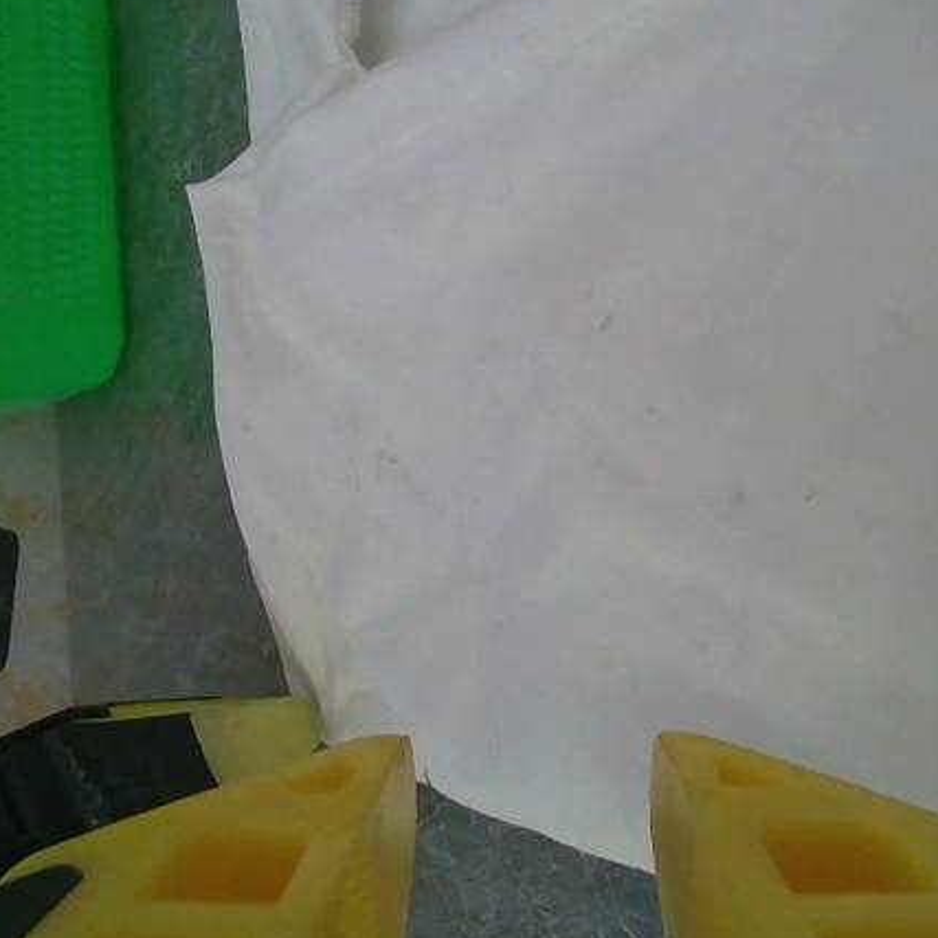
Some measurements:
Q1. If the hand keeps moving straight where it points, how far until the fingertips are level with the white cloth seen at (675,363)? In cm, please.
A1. around 8.3 centimeters

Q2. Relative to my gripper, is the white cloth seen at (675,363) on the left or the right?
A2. right

